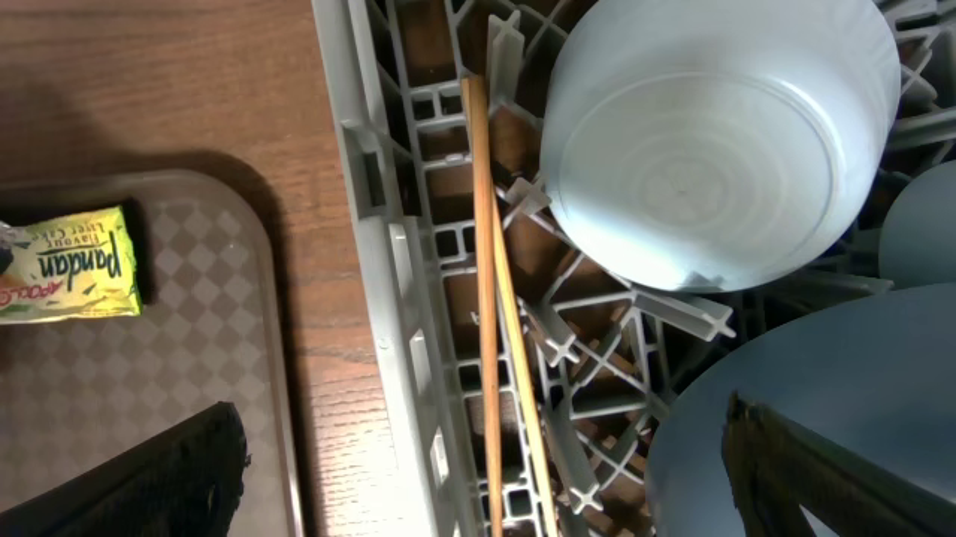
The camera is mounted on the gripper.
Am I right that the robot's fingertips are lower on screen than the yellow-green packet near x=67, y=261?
yes

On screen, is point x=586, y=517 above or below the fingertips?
below

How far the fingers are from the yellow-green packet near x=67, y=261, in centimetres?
~25.8 cm

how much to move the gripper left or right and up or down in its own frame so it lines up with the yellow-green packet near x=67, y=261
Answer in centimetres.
20.8 cm left / 2.8 cm down

